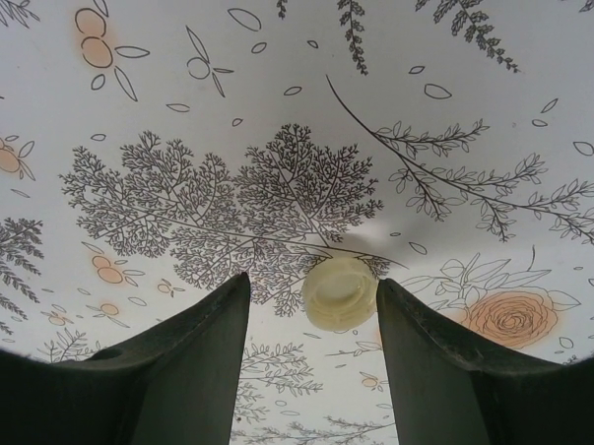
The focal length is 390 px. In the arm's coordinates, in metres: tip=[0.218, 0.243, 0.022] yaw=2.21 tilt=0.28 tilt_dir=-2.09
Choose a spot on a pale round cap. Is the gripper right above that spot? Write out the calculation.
Pale round cap: pixel (340, 291)
Spot straight below the gripper: (315, 268)
Offset right in the picture ≈ 0.011 m
Offset up in the picture ≈ -0.012 m
Picture right, in the arm's axes = (cos(yaw), sin(yaw)) = (cos(2.21), sin(2.21)) = (-0.597, 0.803)
Picture up, in the arm's axes = (-sin(yaw), cos(yaw)) = (-0.803, -0.597)
Move = offset right × picture right + offset up × picture up = 0.011 × (-0.597, 0.803) + (-0.012) × (-0.803, -0.597) = (0.003, 0.016) m
Goal = tip + move = (0.218, 0.243) + (0.003, 0.016) = (0.221, 0.259) m
Distance to move = √(0.003² + 0.016²) = 0.016 m
Lined up (within 0.02 m)? 0.016 < 0.02, so yes
